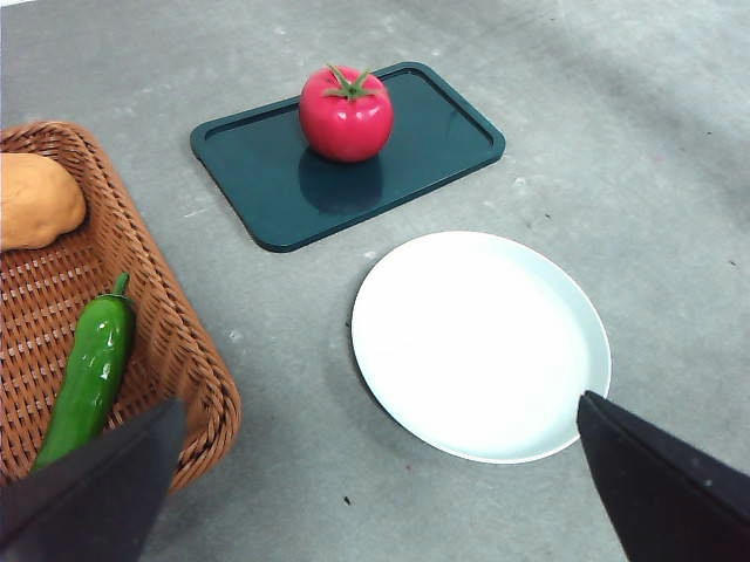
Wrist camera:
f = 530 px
[request] Relative to the green pepper, is the tomato at <345, 115> on the left or the right in the image?
A: left
B: right
[reply] B
[request] Pick the one farther from the gripper's fingertips: the tray at <447, 139> or the plate at <387, 340>?
A: the plate
B: the tray
[reply] B
[request] With the camera as the reference point, is the green pepper farther or closer than the tray at <447, 139>?
A: farther
B: closer
[reply] B
[request] To be placed on the tray at <447, 139>, does the green pepper have to go down or up in the frame?
A: down
B: up
[reply] B
[request] Hey, if I want the gripper to keep clear of the tomato at <345, 115>, should it head down or up in the picture?
A: up
B: down
[reply] B
[request] Determine whether a 30 in forward translation of the gripper moves the fingertips beyond the point level with the tomato at <345, 115>.
A: No
B: Yes
[reply] B
